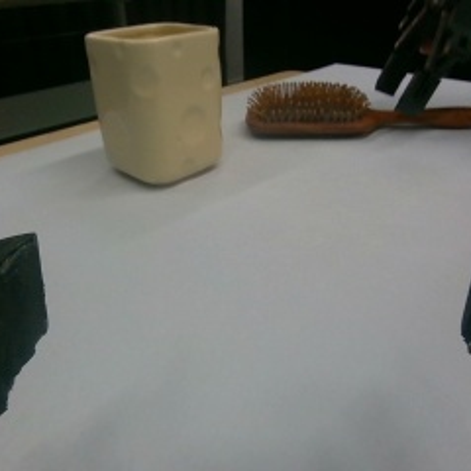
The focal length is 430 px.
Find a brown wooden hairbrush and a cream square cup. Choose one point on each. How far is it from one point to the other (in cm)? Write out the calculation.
Brown wooden hairbrush: at (295, 108), depth: about 42.3 cm
Cream square cup: at (154, 61), depth: about 28.7 cm
Difference in the image plane: about 12.3 cm
Depth difference = 42.3 - 28.7 = 13.6 cm
Total distance = sqrt(difference in the image plane^2 + depth difference^2) = sqrt(12.3^2 + 13.6^2) = 18.3 cm
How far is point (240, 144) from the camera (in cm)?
42.1
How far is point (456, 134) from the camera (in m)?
0.422
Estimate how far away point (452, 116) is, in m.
0.430
